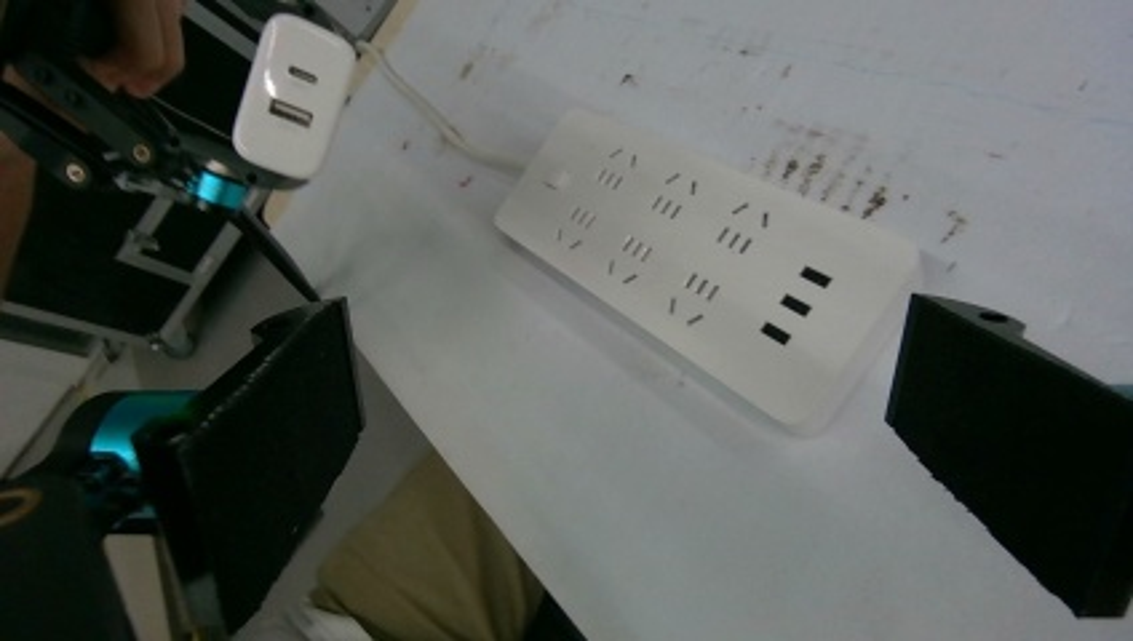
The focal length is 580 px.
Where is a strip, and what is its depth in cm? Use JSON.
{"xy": [709, 263], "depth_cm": 26.3}
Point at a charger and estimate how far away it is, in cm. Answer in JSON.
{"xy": [292, 94], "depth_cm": 18.5}
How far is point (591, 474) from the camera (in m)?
0.292
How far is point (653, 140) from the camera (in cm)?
30.5
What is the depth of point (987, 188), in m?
0.238
